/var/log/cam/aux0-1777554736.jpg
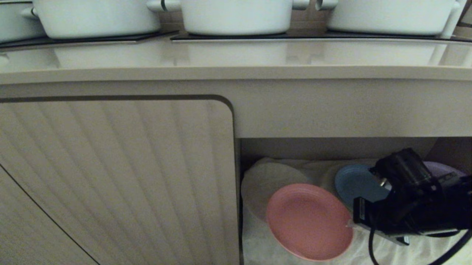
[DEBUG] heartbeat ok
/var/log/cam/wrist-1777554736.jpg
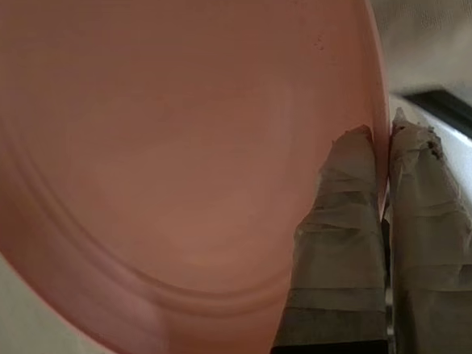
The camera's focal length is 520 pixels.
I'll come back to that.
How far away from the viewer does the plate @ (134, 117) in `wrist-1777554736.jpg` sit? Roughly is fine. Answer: roughly 21 cm
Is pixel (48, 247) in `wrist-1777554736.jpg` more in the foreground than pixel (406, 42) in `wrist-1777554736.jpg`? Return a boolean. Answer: false
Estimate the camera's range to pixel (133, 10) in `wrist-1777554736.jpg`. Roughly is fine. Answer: roughly 19 cm
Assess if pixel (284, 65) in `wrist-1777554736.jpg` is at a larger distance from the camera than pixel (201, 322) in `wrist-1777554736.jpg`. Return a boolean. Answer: false
